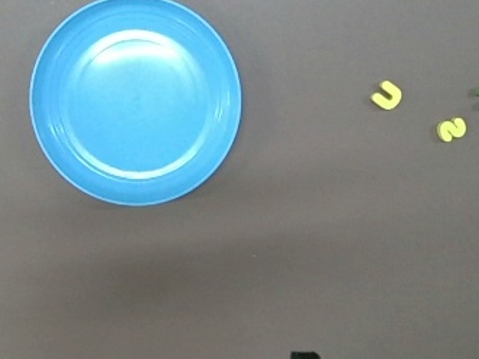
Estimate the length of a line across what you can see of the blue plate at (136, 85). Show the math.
Actual size ≈ 19.5 cm
Edge pixels: (31, 100), (240, 100)
Size in the image = 240 - 31 = 209 px
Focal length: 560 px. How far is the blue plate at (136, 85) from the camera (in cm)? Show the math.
Depth = focal length · actual size / size in the image = 560 · 19.5 / 209 = 52.2 cm
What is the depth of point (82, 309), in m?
0.577
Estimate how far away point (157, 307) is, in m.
0.575
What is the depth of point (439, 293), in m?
0.569
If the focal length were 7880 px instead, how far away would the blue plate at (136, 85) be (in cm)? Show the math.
Depth = focal length · actual size / size in the image = 7880 · 19.5 / 209 = 735.2 cm
